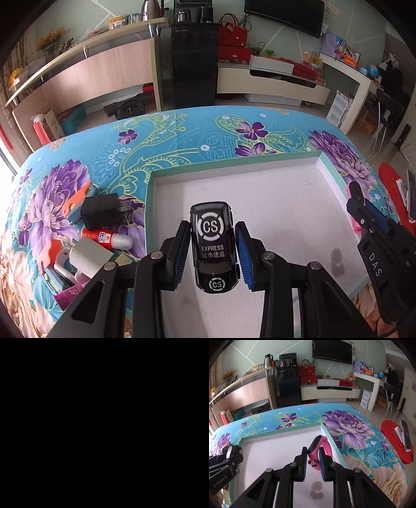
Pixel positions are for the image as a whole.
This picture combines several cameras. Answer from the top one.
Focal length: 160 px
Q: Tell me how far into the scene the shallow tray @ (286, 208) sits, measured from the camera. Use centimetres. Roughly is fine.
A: About 20 cm
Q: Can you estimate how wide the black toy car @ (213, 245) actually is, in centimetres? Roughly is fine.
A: About 3 cm
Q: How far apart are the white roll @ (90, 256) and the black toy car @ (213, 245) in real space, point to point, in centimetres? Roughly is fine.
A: About 14 cm
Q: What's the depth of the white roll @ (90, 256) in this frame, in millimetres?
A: About 119 mm
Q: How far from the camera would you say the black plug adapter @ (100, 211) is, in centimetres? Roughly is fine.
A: About 15 cm
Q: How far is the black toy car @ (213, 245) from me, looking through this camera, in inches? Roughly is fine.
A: About 4 in
